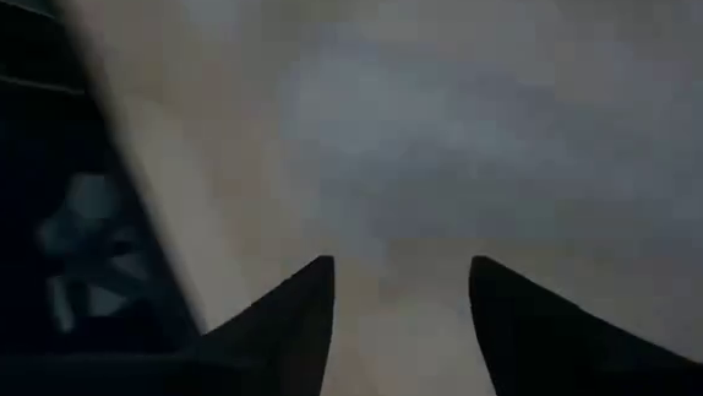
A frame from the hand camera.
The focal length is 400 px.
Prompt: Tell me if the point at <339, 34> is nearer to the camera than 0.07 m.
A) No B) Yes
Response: A) No

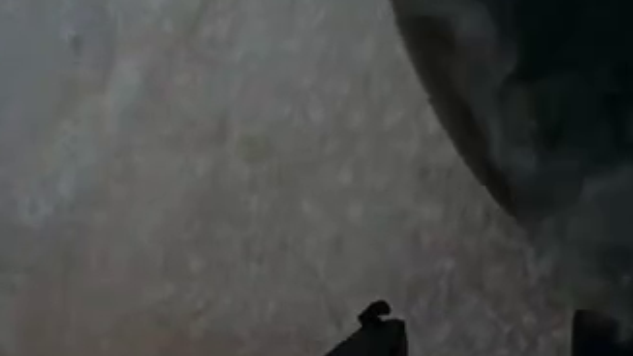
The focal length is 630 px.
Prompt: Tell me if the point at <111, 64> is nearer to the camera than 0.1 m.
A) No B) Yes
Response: A) No

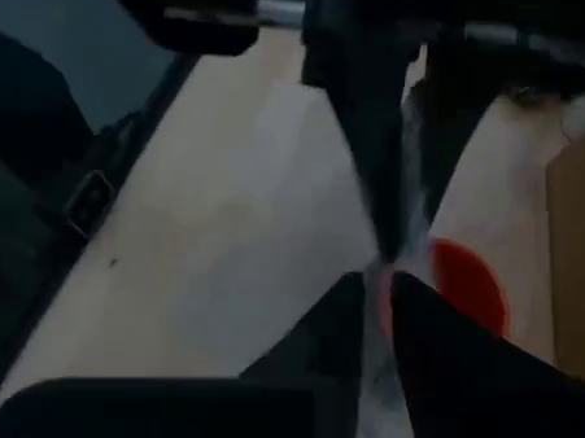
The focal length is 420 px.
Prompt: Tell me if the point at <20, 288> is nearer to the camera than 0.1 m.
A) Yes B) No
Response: B) No

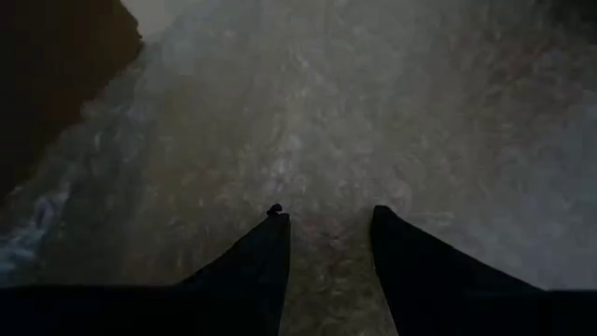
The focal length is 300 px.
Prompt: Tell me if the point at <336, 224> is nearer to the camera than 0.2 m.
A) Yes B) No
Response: A) Yes

